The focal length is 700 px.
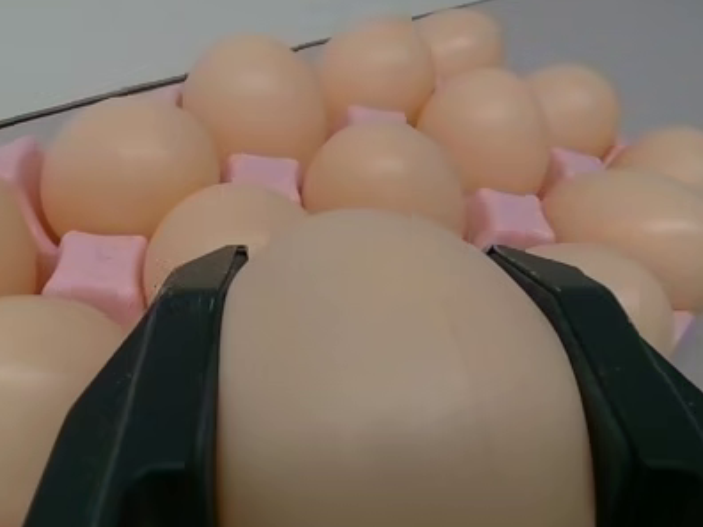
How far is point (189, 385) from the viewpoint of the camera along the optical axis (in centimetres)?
6.5

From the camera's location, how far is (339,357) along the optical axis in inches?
2.59

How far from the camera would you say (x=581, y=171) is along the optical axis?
0.673 feet

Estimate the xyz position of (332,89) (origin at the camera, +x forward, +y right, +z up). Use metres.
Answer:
(0.203, -0.005, 0.051)

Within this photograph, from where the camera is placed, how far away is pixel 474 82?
0.633 feet

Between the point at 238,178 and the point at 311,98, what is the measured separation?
0.114ft

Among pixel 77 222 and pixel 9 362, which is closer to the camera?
pixel 9 362

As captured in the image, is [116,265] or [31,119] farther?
[31,119]

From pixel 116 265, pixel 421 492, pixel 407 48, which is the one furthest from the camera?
pixel 407 48

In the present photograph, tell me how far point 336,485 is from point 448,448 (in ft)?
0.034

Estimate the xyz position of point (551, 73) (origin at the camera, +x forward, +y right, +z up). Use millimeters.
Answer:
(224, 63, 61)

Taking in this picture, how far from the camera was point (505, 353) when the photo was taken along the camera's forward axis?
0.068 meters

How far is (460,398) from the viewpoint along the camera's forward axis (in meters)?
0.064

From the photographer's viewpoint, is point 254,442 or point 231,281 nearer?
point 254,442

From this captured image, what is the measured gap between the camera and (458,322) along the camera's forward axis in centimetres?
6.9

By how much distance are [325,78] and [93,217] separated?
92 mm

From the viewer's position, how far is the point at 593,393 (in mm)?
69

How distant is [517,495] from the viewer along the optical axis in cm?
6.3

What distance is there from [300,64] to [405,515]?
146mm

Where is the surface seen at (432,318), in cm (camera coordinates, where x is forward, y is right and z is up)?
(6.9, 0.8, -0.5)

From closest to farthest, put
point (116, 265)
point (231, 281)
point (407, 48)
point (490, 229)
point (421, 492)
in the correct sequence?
point (421, 492), point (231, 281), point (116, 265), point (490, 229), point (407, 48)
